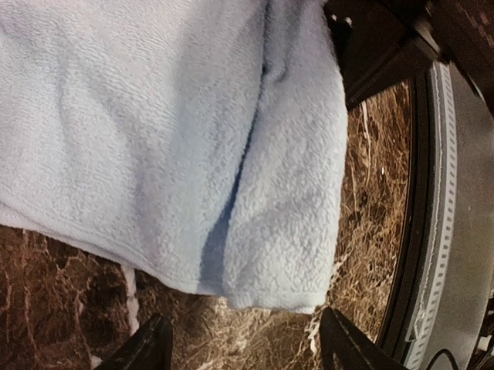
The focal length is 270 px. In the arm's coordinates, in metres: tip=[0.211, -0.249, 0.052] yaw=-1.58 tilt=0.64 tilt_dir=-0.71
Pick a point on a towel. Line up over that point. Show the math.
Towel: at (174, 129)
Going straight down, the gripper lands at: (212, 294)
Offset right in the image ≈ -0.022 m
Offset up in the image ≈ 0.079 m
Image right, in the arm's axes = (cos(yaw), sin(yaw)) = (cos(-1.58), sin(-1.58)) = (-0.009, -1.000)
Image up, in the arm's axes = (-sin(yaw), cos(yaw)) = (1.000, -0.009)
Move = offset right × image right + offset up × image up = -0.022 × (-0.009, -1.000) + 0.079 × (1.000, -0.009) = (0.079, 0.021) m
Target = tip + move = (0.211, -0.249) + (0.079, 0.021) = (0.290, -0.228) m
Distance to move = √(0.079² + 0.021²) = 0.082 m
Lined up to begin with (within 0.02 m)? 0.082 ≥ 0.02, so no
